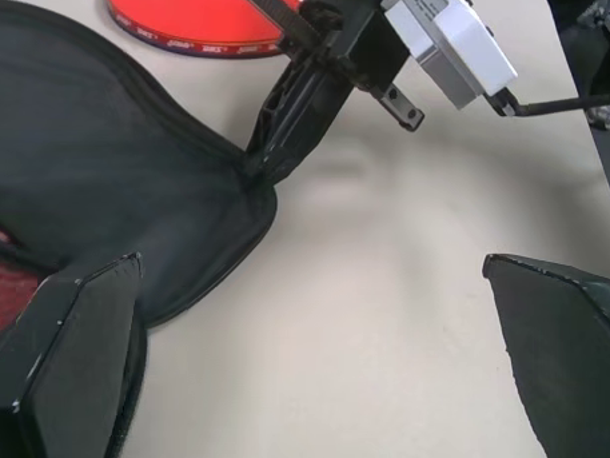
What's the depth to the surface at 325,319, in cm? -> 24.3 centimeters.
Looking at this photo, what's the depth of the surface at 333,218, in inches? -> 11.6 inches.
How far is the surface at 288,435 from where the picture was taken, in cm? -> 20.1 centimeters.
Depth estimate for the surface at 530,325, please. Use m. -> 0.091 meters.
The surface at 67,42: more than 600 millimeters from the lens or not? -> No.
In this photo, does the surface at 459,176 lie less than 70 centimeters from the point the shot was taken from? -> Yes.
